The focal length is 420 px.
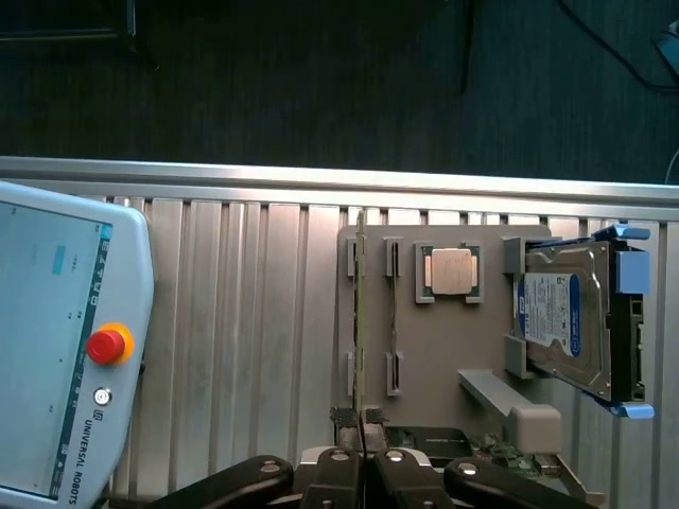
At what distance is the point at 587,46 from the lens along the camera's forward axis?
1.31 metres

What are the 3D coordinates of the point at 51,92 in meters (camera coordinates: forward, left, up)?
(1.283, 0.893, 0.518)

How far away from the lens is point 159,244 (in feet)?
1.38

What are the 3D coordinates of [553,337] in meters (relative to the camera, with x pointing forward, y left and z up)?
(0.324, -0.167, -0.061)

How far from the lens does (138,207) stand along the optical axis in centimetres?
42.1

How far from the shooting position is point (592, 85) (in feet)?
4.26

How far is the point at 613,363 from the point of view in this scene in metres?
0.26

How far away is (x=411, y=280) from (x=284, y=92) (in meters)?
1.05

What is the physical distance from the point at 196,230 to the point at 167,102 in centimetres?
104.7

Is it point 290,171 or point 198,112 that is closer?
point 290,171

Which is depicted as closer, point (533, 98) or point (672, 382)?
point (672, 382)

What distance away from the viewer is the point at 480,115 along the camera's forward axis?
50.61 inches

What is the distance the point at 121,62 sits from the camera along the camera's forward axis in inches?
50.74

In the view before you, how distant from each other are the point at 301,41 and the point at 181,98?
1.346 feet

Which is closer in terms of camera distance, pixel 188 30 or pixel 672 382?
pixel 672 382

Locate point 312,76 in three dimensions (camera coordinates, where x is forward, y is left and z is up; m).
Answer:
(1.286, 0.081, 0.565)

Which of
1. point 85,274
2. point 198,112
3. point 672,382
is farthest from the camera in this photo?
point 198,112

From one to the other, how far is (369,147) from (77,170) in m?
0.96

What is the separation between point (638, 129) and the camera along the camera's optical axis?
129.0 centimetres

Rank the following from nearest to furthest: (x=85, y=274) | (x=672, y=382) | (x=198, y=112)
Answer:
(x=85, y=274)
(x=672, y=382)
(x=198, y=112)

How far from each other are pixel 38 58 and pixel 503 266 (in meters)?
1.55

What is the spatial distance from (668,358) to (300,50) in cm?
123.9

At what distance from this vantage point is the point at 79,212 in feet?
1.25
